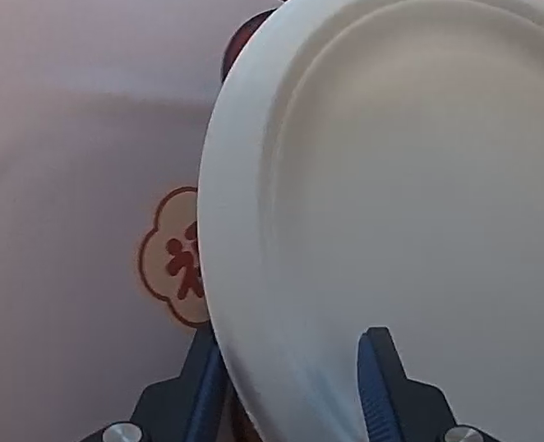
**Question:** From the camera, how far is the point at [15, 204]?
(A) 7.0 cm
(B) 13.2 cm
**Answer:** B

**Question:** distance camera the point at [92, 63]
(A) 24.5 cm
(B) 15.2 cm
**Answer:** B

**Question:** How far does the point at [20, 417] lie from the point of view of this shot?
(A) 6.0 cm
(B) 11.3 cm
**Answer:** B

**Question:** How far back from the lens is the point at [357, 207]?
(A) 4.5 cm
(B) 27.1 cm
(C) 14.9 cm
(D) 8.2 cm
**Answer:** C

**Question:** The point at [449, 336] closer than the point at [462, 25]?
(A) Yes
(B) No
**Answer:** A

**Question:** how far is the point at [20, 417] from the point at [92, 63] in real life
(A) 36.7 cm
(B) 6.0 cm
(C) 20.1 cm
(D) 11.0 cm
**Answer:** D

